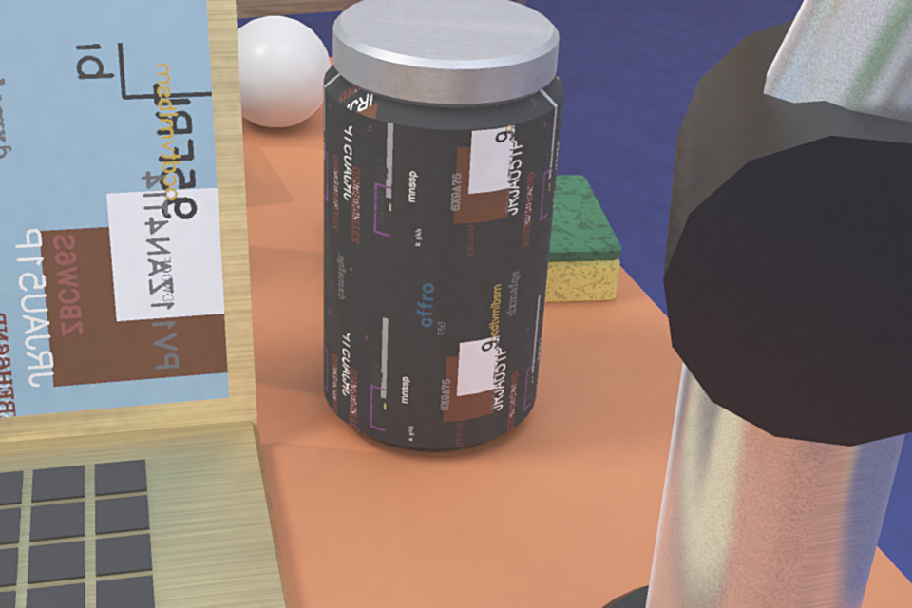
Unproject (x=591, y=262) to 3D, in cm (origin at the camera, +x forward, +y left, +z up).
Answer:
(56.8, -5.6, 1.7)

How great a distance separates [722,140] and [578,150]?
2485 millimetres

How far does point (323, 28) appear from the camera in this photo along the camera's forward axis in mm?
3292

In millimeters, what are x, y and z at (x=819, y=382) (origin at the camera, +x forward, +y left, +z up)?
(260, -68, -15)

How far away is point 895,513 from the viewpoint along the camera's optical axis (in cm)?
176.0

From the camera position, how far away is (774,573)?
296mm

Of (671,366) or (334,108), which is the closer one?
(334,108)

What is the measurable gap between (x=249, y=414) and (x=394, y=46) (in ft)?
0.451

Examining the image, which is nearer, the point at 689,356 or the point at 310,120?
the point at 689,356

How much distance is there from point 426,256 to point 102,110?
0.111 m

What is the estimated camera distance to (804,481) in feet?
0.931

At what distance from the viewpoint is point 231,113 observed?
44.1 cm

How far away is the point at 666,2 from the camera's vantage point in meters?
3.598

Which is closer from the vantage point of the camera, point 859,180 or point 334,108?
point 859,180

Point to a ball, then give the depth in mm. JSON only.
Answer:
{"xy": [280, 71], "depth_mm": 687}

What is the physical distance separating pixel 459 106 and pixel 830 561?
18.4 centimetres

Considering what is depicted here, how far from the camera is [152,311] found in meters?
0.453

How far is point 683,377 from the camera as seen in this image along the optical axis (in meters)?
0.302
